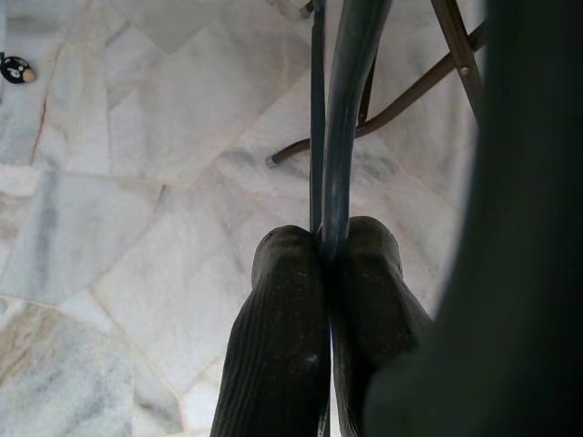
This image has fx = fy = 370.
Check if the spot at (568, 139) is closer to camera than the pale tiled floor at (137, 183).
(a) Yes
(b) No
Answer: a
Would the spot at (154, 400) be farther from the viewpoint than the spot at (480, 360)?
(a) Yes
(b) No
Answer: a
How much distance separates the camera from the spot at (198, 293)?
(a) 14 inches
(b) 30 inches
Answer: b
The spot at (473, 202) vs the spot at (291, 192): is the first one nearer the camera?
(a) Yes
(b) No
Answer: a
